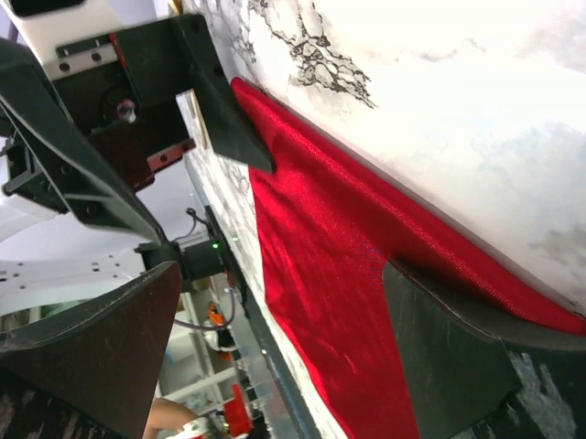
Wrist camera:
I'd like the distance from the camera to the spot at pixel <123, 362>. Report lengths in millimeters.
Around 99 mm
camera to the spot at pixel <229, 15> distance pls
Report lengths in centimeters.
Around 24.4 cm
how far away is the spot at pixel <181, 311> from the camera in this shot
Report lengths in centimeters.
Around 248.5 cm
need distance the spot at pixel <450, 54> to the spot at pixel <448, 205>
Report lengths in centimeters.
Around 4.4 cm
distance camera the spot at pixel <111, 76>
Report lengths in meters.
Around 0.241 m
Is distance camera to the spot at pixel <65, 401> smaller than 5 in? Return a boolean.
True
